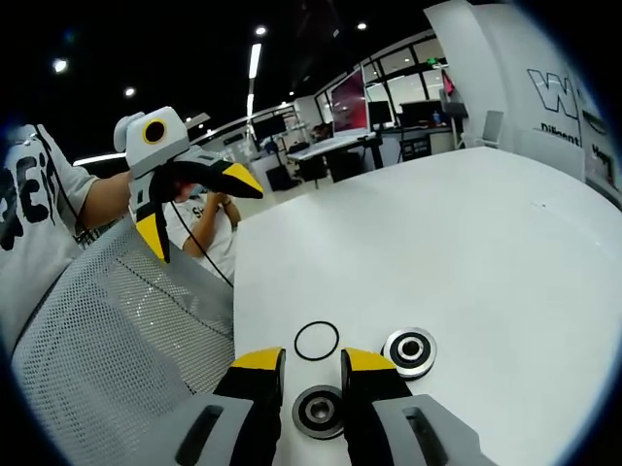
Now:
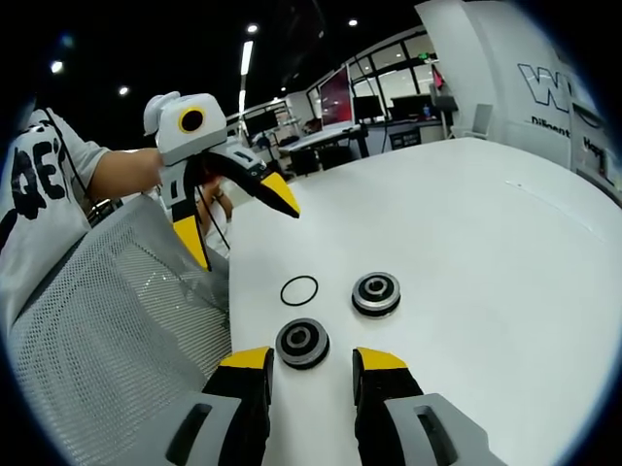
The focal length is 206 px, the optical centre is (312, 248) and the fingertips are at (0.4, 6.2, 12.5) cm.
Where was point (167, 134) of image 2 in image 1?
[134, 147]
